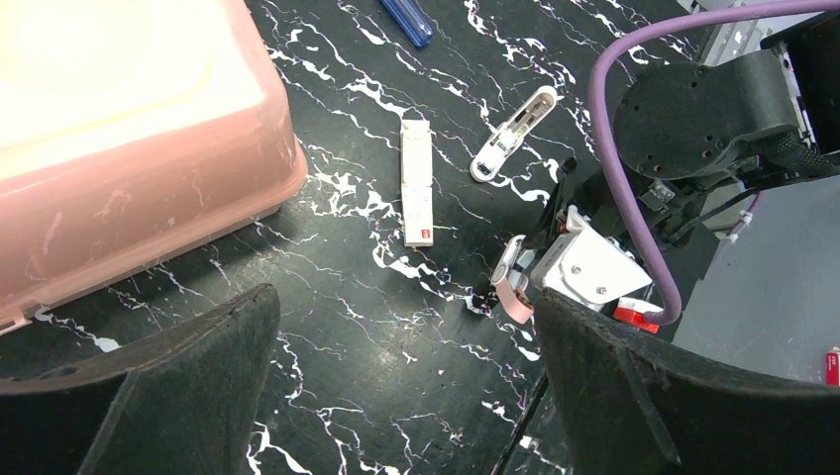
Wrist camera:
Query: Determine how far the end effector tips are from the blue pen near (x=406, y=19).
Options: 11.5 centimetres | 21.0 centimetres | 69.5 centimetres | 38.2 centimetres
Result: 38.2 centimetres
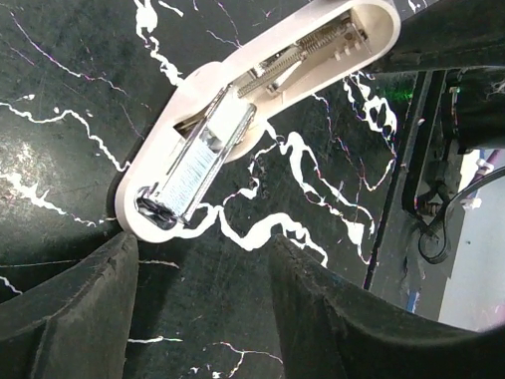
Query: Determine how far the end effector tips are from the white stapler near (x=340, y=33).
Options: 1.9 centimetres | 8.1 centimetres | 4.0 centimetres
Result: 8.1 centimetres
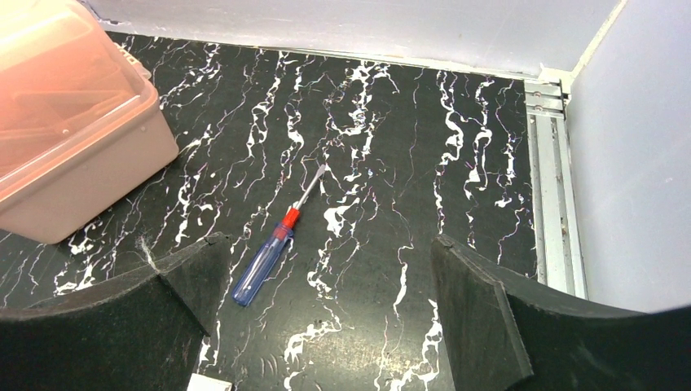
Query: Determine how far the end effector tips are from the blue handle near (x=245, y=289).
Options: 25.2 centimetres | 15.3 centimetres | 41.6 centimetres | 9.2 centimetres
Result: 25.2 centimetres
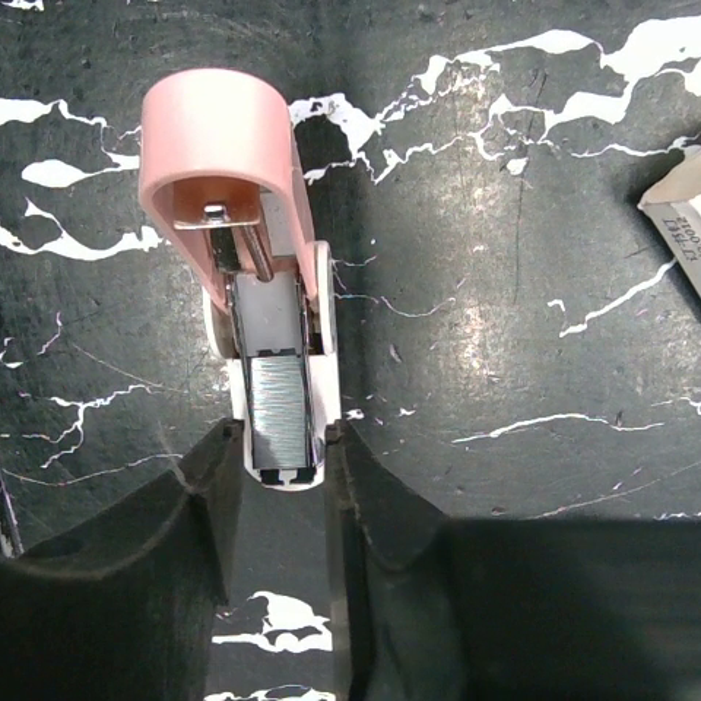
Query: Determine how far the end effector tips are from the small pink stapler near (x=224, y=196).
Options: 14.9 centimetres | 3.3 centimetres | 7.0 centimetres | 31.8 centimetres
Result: 7.0 centimetres
